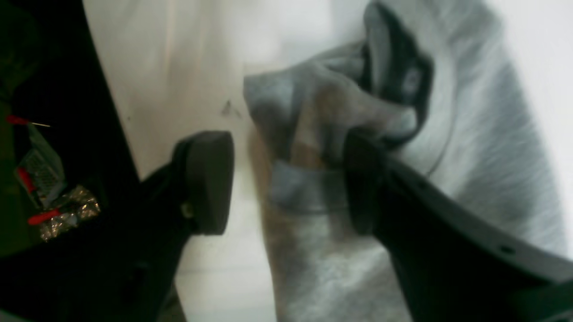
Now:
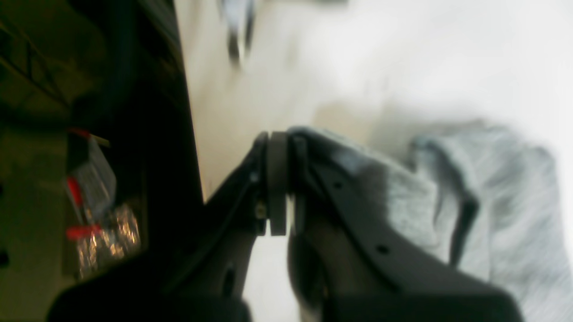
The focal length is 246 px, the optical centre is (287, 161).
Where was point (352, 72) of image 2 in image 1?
out of view
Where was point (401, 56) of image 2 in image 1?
out of view
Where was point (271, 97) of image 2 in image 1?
[183, 13]
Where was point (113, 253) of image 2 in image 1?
hidden
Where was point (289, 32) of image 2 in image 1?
out of view
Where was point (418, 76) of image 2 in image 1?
out of view
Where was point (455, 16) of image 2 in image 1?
out of view
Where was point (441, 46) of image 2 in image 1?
out of view
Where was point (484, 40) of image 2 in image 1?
out of view
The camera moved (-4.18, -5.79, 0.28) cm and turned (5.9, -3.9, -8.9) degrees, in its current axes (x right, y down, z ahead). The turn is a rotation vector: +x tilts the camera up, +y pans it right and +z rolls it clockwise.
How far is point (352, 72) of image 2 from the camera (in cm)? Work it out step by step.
In image 1: out of view, so can't triangulate
Depth ~ 21.8 cm
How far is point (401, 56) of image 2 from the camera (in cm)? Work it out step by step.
In image 1: out of view, so can't triangulate
Depth ~ 21.2 cm
